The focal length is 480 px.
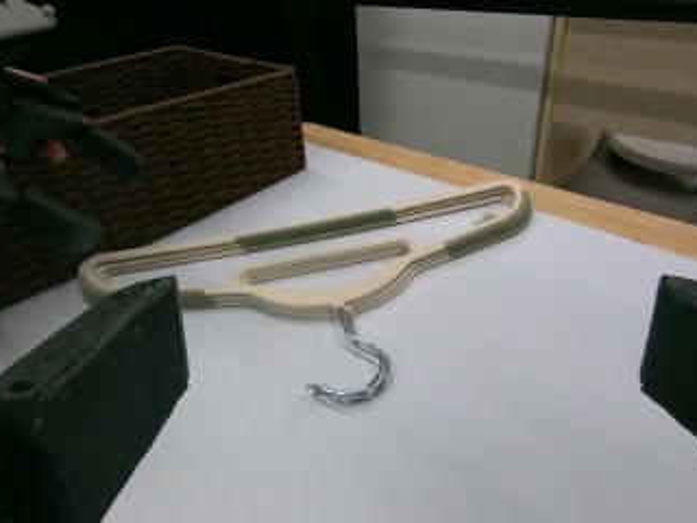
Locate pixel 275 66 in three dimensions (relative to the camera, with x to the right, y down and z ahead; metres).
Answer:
(-0.081, -0.220, 0.537)

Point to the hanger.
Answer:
(345, 256)

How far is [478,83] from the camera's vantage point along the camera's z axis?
5.000 ft

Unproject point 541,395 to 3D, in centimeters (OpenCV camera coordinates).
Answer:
(11.9, 8.2, 28.5)

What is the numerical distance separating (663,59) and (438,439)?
1361 millimetres

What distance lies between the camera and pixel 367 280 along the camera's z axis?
38.2 cm

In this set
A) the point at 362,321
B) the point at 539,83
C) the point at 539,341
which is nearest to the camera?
the point at 539,341

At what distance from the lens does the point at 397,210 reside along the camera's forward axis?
0.468 metres

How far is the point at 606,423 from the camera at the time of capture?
0.265 meters

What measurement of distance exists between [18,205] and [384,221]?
29.4 cm

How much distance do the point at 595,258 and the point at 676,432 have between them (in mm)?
170

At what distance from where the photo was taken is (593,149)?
1.900 metres

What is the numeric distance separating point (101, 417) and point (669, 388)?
0.096 meters

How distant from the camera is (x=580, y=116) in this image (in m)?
1.403

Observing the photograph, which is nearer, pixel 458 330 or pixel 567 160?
pixel 458 330

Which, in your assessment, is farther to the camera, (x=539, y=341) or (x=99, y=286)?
(x=99, y=286)

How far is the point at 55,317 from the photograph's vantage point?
39.1 cm

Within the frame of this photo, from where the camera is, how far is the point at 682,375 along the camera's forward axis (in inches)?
3.21
